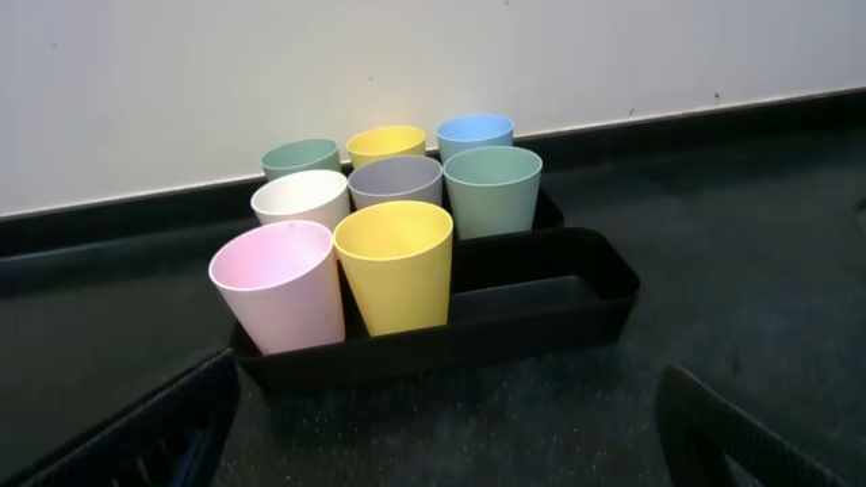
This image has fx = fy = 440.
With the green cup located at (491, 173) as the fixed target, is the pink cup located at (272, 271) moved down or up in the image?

Up.

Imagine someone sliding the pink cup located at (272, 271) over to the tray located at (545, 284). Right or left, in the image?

Right.

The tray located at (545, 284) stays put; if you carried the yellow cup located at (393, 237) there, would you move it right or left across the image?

Right.

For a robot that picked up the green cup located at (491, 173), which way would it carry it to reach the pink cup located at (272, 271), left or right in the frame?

Left.

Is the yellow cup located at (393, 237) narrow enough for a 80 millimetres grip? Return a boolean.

True

